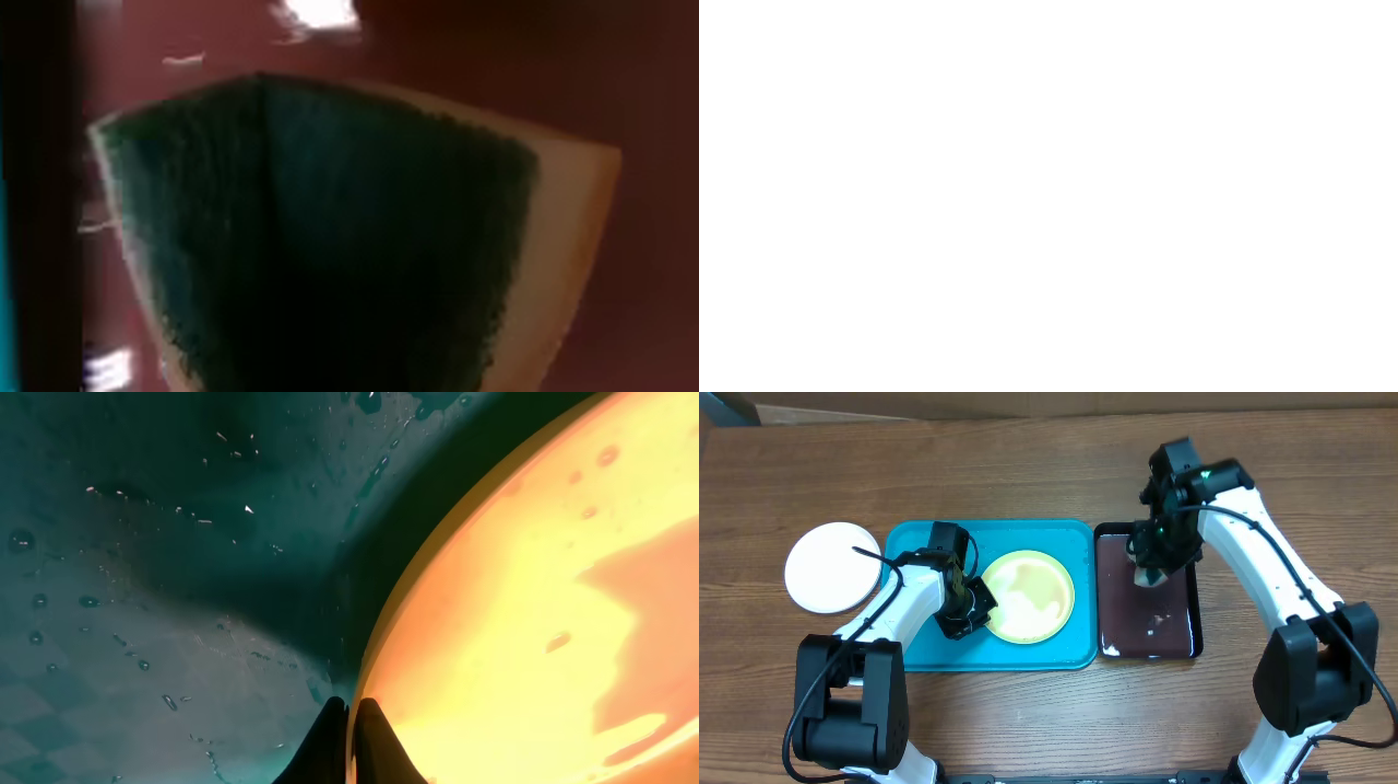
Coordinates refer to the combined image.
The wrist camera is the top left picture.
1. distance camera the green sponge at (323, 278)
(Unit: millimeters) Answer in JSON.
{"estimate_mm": 87}
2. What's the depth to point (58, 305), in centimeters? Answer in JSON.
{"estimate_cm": 21.5}
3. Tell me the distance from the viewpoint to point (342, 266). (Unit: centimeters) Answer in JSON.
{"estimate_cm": 8.8}
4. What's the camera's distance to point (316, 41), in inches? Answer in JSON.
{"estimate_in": 7.1}
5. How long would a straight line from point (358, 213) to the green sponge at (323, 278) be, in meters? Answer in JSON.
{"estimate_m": 0.008}
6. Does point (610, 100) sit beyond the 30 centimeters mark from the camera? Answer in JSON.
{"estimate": false}
